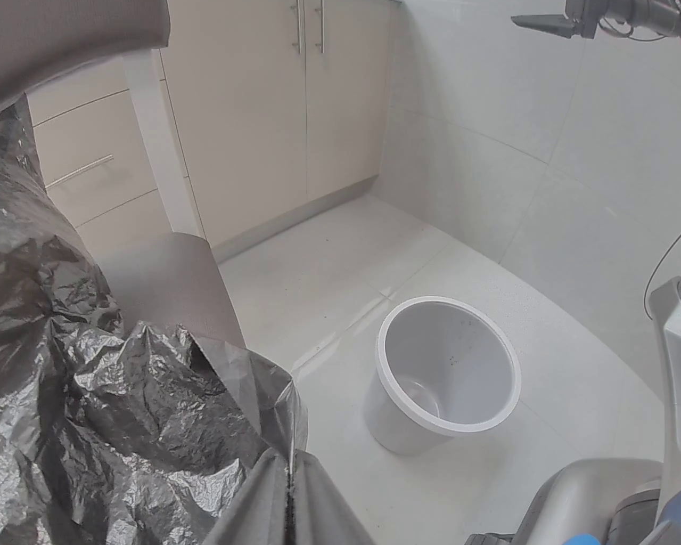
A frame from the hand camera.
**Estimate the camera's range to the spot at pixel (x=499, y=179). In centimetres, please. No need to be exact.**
86

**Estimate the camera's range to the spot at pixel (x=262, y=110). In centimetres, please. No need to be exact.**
64

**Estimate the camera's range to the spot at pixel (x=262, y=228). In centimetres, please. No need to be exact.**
89

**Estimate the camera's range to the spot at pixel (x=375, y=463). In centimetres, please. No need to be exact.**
47

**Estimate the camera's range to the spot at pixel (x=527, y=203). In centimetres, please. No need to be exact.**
83

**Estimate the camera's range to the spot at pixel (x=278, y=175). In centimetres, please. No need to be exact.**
79

